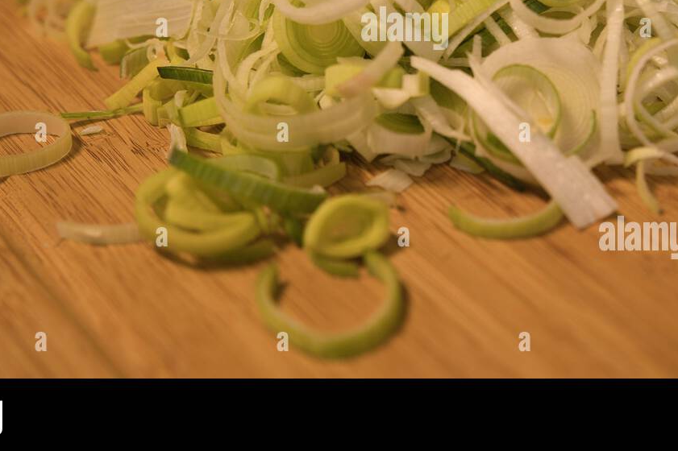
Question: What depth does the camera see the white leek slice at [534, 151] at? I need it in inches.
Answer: The white leek slice at [534, 151] sits about 16.1 in away.

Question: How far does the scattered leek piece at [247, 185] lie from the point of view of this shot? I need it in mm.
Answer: About 406 mm.

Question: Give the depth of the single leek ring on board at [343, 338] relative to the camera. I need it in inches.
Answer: It's 14.8 in away.

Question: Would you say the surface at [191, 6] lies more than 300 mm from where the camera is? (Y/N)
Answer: Y.

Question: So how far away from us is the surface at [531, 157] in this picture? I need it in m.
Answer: 0.409 m.

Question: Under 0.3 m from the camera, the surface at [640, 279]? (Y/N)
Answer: N.

